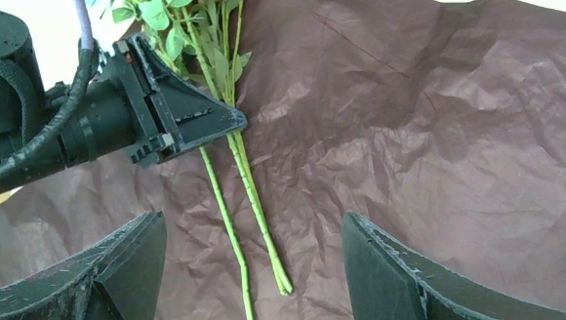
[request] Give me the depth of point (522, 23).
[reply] 30.6 centimeters
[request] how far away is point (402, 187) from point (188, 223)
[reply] 20.1 centimeters
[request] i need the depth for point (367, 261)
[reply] 11.5 centimeters
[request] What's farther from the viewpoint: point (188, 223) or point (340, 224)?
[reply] Point (188, 223)
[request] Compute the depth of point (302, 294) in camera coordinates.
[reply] 34.1 centimeters
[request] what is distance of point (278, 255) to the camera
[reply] 35.8 centimeters
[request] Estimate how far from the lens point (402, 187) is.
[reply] 32.7 centimeters
